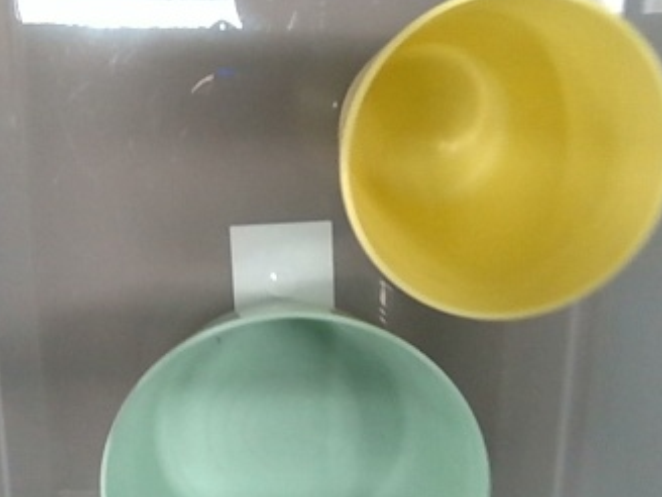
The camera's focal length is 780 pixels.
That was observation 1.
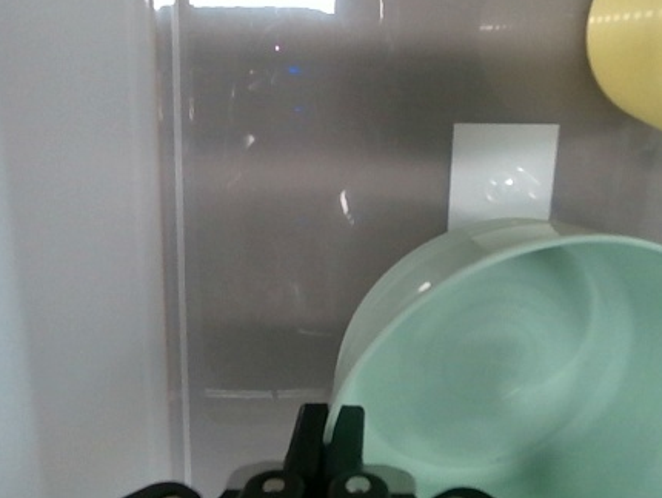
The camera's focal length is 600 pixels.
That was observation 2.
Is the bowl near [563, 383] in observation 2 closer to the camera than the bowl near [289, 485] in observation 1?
Yes
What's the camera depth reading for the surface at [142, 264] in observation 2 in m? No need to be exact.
0.20 meters
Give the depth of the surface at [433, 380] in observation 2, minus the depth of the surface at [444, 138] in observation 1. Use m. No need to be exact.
-0.06 meters
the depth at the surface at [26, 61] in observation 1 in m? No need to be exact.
0.25 meters
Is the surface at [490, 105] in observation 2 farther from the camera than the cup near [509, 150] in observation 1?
No
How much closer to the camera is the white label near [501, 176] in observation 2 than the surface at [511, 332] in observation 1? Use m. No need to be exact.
0.10 meters
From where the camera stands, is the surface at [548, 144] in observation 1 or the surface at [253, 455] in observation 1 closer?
The surface at [548, 144] in observation 1
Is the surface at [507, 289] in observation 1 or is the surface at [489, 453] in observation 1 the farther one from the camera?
The surface at [489, 453] in observation 1
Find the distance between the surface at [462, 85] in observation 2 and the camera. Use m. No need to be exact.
0.19 meters
